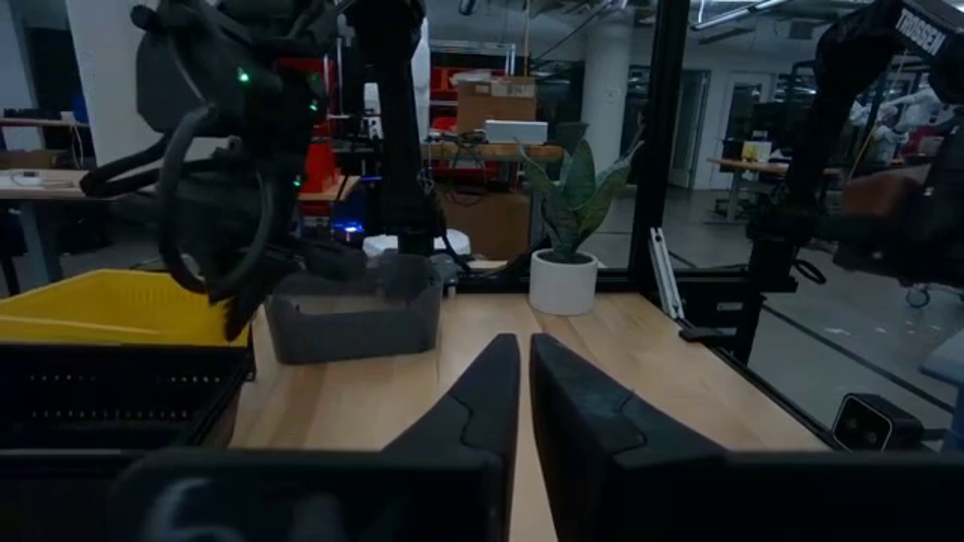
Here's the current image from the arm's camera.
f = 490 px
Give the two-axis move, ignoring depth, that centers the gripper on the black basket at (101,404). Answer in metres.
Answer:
Left: 0.296 m; down: 0.156 m
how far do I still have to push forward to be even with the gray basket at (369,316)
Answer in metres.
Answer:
About 0.388 m
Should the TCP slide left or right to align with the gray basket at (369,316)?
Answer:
Left
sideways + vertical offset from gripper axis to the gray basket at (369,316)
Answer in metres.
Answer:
Left: 0.138 m; down: 0.168 m
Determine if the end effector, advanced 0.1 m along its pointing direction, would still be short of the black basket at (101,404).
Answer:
Yes
